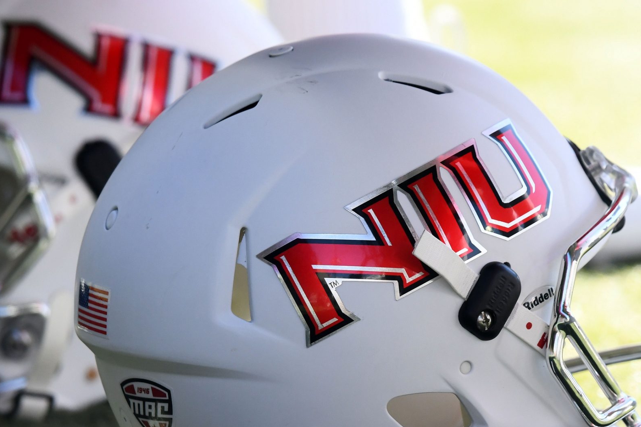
Input: Looking at this picture, how long is the black plastic buckle located at 490,301 (m)?
Output: Approximately 0.041m.
Input: How wide does the hand have to open to take the black plastic buckle located at 490,301 (m)?
Output: Approximately 0.024m.
Input: Distance of the black plastic buckle located at 490,301 from the lens (m)?
Output: Approximately 0.681m.
Input: How far is the chrome facemask located at 622,408 from where the picture was taken (m)?
Output: Approximately 0.698m.
